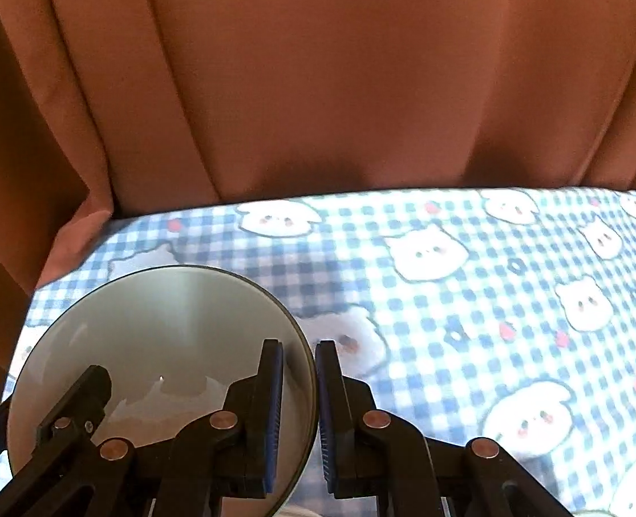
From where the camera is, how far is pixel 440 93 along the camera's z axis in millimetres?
358

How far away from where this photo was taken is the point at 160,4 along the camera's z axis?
0.23 meters

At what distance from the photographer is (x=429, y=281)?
37.3 centimetres

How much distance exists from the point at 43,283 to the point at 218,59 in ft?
1.14

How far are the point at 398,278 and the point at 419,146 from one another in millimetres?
174

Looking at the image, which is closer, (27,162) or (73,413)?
(73,413)

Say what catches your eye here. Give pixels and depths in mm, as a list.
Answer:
- rust-orange curtain [299,43]: 292 mm
- blue-and-white checked cloth [498,317]: 342 mm

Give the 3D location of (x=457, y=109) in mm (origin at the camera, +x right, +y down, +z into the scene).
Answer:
(172, -181, 378)

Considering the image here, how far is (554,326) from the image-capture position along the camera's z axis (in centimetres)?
33.2

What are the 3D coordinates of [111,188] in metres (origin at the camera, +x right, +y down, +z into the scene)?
(-0.238, -0.083, 0.352)

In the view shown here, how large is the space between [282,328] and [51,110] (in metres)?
0.31

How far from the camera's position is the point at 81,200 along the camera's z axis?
457 mm

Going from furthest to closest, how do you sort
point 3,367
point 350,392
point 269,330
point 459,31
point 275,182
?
point 3,367 > point 275,182 > point 459,31 > point 269,330 > point 350,392

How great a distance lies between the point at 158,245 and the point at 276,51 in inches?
10.34

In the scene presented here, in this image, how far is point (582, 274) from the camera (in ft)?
1.26

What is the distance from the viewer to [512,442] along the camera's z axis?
0.25 meters

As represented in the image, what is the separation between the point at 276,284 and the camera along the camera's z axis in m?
0.37

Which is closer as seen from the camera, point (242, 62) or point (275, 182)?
point (242, 62)
